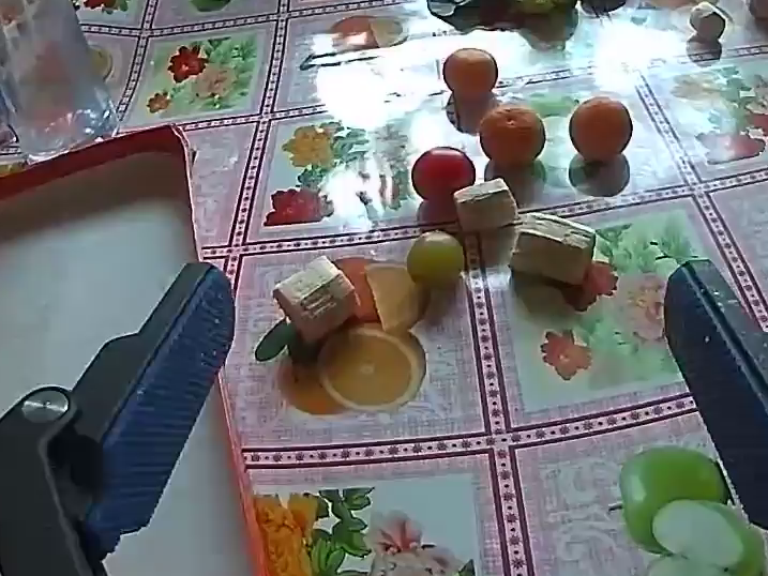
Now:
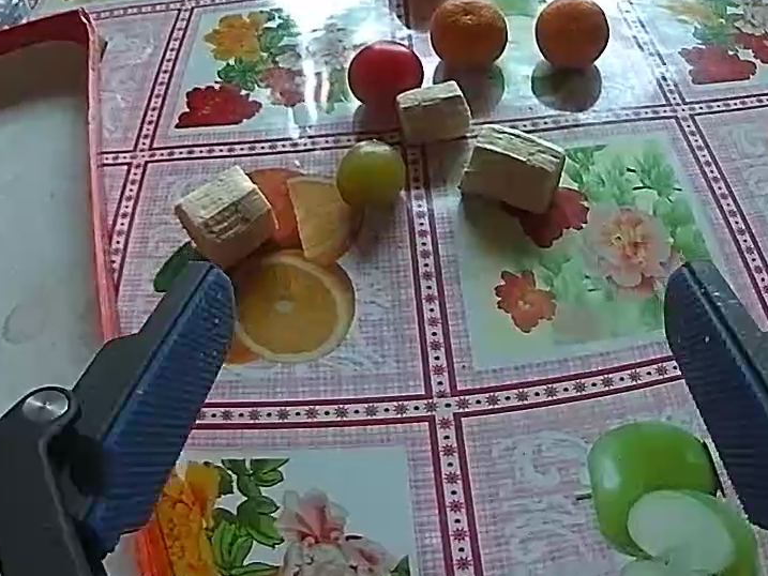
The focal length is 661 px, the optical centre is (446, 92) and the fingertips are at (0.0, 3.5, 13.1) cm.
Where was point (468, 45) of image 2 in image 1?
[512, 145]
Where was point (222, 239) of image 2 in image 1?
[314, 315]
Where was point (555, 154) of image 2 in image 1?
[587, 234]
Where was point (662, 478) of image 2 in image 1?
[680, 490]
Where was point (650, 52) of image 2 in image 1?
[670, 139]
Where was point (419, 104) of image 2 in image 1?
[473, 199]
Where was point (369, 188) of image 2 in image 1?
[434, 271]
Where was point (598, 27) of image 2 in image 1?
[623, 121]
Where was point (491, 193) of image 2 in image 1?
[535, 270]
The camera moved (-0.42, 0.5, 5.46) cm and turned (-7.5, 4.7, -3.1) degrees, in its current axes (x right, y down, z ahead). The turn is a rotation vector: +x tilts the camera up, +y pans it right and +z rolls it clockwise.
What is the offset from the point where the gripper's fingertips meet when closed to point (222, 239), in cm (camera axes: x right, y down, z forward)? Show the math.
Match in image 1: (314, 315)
Lens distortion: too large to triangulate
Depth by eye: about 21.8 cm
Right of the camera: about -7.9 cm
Down from the camera: about 5.1 cm
From the fingertips = (right, down, depth) - fingertips = (-7.9, 5.1, 21.8) - (0.0, 3.5, 13.1) = (-7.9, 1.6, 8.7) cm
Between the fingers? no
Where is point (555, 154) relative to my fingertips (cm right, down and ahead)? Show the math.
Match in image 1: (587, 234)
Lens distortion: too large to triangulate
Depth by eye: about 24.5 cm
Right of the camera = (x - centre x) * depth / focal length = (555 - 446) * 24.5 / 661 = 4.0 cm
Down from the camera = (y - centre y) * depth / focal length = (154 - 92) * 24.5 / 661 = 2.3 cm
From the fingertips = (right, down, depth) - fingertips = (4.0, 2.3, 24.5) - (0.0, 3.5, 13.1) = (4.0, -1.2, 11.4) cm
Between the fingers? no
